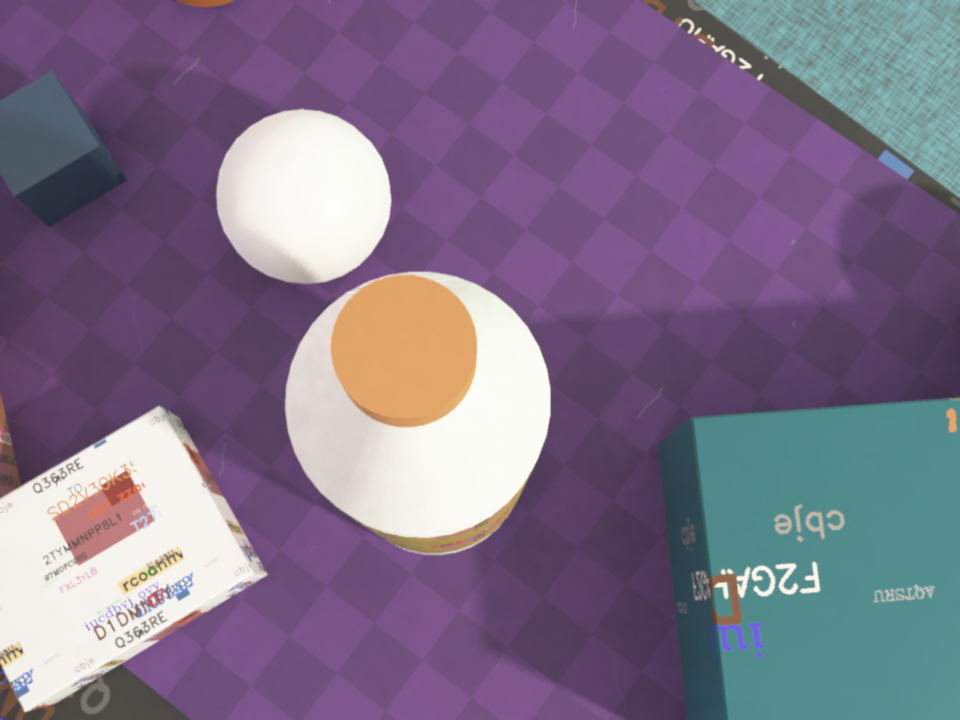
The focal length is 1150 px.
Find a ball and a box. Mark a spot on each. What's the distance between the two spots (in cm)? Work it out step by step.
Ball: pixel (303, 196), depth: about 40.0 cm
Box: pixel (112, 557), depth: about 40.7 cm
Difference in the image plane: about 14.4 cm
Depth difference = 40.7 - 40.0 = 0.7 cm
Straight-line distance = sqrt(difference in the image plane^2 + depth difference^2) = sqrt(14.4^2 + 0.7^2) = 14.4 cm
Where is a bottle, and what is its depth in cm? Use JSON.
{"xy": [417, 382], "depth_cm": 23.3}
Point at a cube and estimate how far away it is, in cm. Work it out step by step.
Location: (52, 151)
Opposite edges: (11, 94), (82, 206)
Apparent size = sqrt((82 - 11)^2 + (206 - 94)^2) = 133 px
Actual size: about 5.0 cm
Depth = focal length * actual size / apparent size = 1150 * 5.0 / 133 = 43.2 cm
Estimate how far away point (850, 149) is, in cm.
47.2
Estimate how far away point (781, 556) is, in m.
0.370
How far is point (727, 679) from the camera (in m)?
0.362
